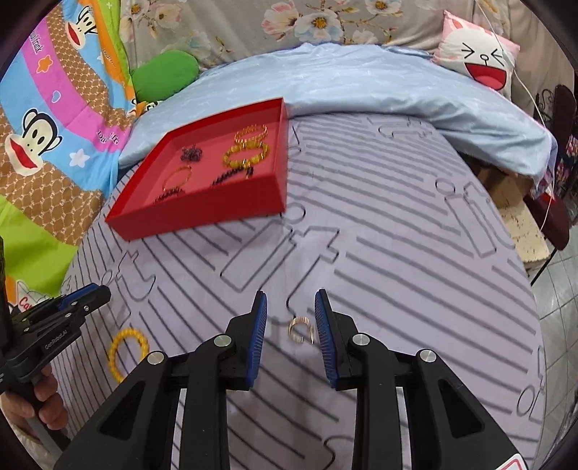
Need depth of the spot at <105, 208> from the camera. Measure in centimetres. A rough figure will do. 34 cm
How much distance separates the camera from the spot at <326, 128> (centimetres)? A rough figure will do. 31 cm
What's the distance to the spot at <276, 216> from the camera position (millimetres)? 223 mm
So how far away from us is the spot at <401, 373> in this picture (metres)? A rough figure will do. 0.06 m
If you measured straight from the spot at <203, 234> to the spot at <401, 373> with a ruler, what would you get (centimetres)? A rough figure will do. 22 cm
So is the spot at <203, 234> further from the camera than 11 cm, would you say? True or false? true
